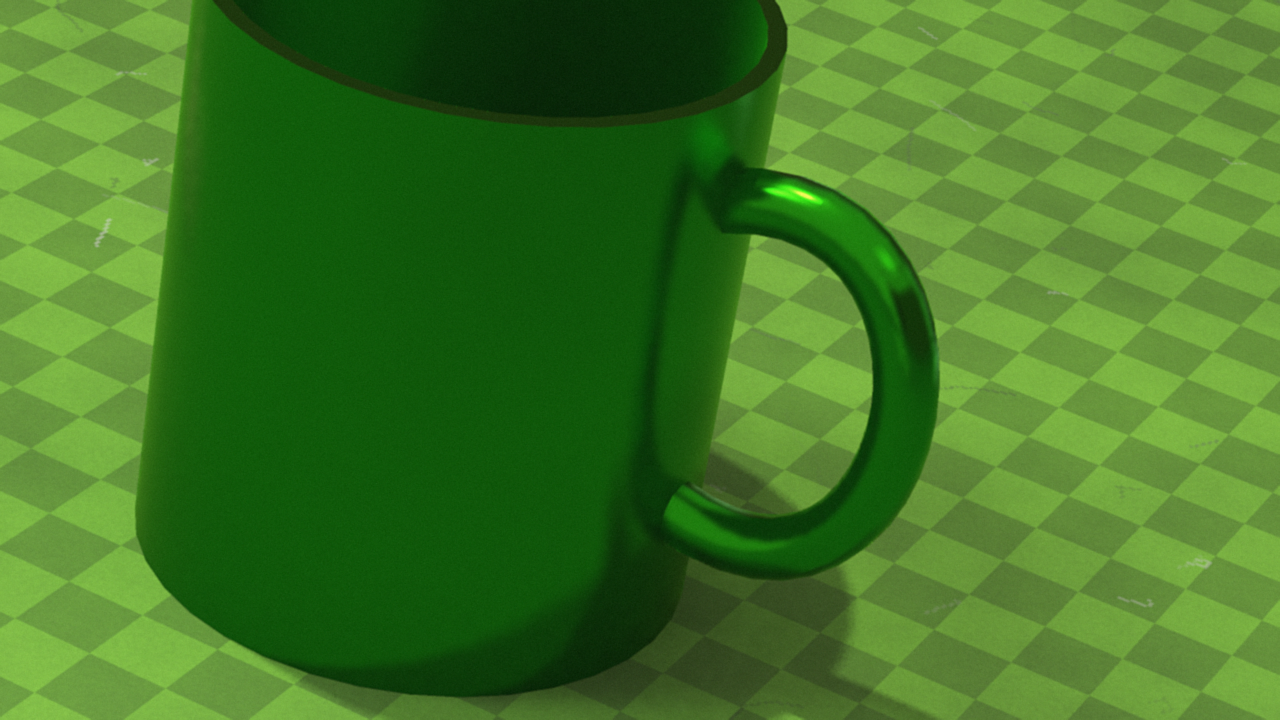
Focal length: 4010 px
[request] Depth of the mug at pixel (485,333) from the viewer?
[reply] Estimated at 56.7 cm.
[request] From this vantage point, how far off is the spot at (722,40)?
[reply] Estimated at 61.2 cm.
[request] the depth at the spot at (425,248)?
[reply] Maybe 56.0 cm.
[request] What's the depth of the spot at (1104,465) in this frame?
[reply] Estimated at 69.0 cm.
